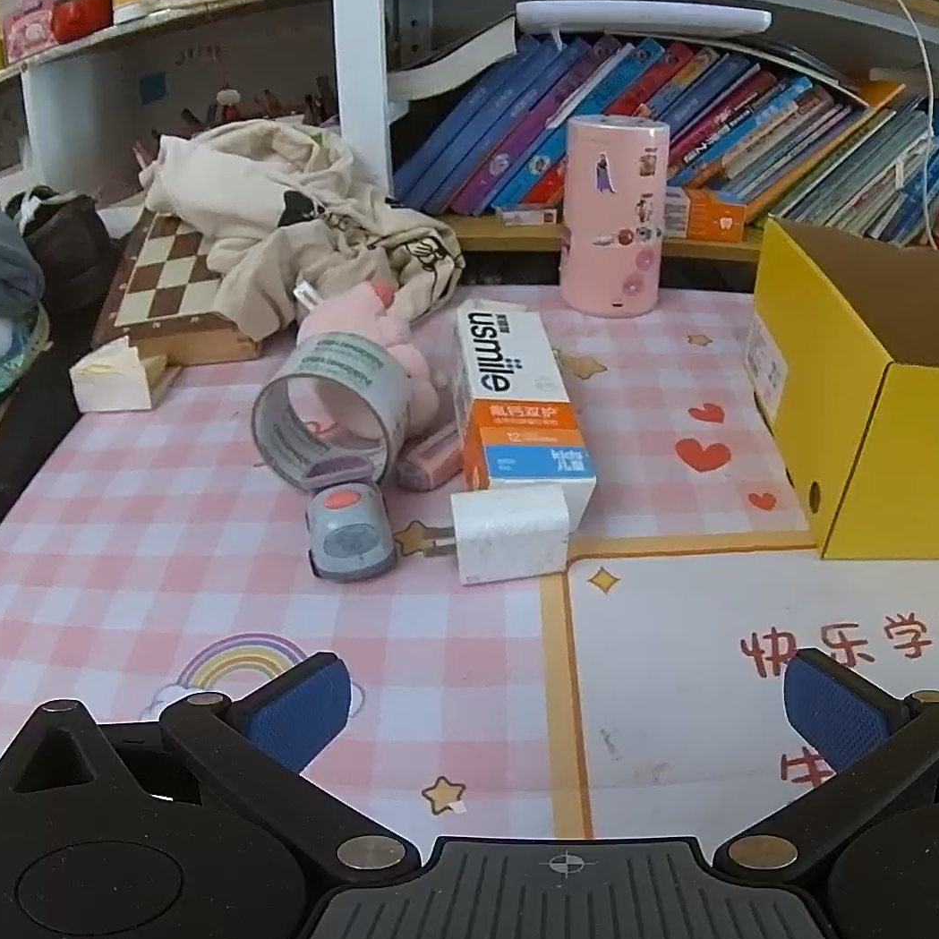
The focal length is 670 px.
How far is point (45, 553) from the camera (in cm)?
31.0
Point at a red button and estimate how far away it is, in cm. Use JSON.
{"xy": [344, 501], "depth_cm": 29.7}
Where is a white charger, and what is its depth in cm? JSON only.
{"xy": [510, 535], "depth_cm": 29.5}
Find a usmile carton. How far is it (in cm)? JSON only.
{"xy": [519, 405], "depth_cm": 34.3}
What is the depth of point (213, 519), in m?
0.342
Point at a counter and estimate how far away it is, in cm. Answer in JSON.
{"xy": [121, 593], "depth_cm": 29.4}
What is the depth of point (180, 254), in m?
0.467
